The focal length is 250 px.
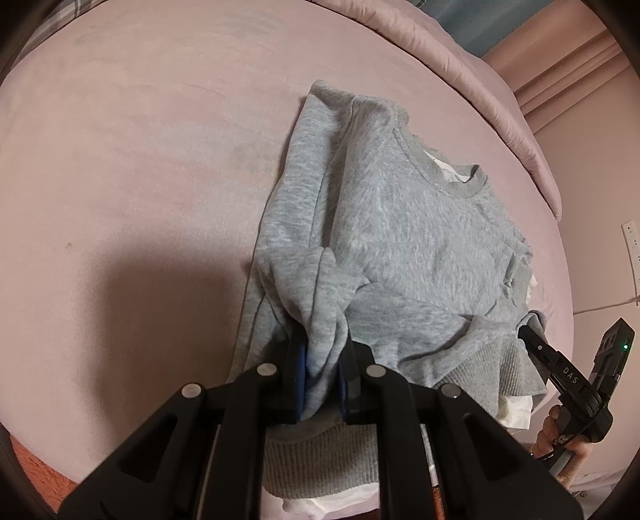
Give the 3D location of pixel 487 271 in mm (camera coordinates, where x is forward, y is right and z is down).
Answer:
(218, 178, 11)

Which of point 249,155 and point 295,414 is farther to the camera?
point 249,155

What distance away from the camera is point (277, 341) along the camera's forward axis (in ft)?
0.352

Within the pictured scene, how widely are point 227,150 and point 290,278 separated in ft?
0.291

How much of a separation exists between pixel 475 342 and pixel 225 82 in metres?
0.276

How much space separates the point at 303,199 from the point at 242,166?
42mm

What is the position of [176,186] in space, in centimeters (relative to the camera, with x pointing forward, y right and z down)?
(11.3, -7.8, -4.1)

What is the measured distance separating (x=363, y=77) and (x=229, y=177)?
23.1 cm

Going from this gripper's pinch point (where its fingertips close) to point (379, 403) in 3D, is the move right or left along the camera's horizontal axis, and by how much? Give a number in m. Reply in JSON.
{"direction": "right", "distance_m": 0.018}

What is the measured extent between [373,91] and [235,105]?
0.172 meters

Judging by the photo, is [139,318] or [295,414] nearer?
[295,414]

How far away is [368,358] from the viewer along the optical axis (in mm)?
87

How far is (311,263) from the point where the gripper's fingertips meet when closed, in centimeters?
3.7

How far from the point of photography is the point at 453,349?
142 millimetres

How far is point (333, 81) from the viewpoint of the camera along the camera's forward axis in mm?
202

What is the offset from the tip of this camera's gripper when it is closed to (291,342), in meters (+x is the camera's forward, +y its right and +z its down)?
(-0.035, -0.012, -0.002)

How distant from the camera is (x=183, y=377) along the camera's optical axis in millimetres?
90

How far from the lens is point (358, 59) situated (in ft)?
0.825

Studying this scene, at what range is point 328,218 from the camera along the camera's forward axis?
143 mm

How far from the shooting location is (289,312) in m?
0.108

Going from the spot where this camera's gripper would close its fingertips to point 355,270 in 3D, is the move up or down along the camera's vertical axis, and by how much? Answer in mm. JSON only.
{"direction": "up", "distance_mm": 30}

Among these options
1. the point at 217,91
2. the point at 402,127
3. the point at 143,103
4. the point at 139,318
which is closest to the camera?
the point at 139,318

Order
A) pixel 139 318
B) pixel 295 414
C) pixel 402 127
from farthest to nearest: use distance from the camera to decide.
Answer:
pixel 402 127
pixel 139 318
pixel 295 414

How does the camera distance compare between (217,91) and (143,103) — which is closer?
(143,103)

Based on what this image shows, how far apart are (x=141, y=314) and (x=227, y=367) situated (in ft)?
0.156

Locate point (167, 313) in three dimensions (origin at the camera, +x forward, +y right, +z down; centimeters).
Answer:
(9.6, -7.0, 2.3)

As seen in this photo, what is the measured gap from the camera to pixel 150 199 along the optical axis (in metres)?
0.104
